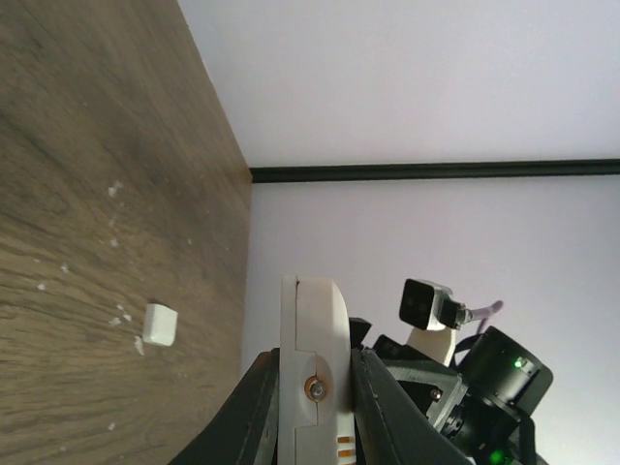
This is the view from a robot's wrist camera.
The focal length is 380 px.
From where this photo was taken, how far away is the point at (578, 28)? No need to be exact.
Around 556 millimeters.
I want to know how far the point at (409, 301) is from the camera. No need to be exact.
Around 353 millimeters.
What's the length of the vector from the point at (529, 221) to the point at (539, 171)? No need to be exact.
Around 127 millimeters.
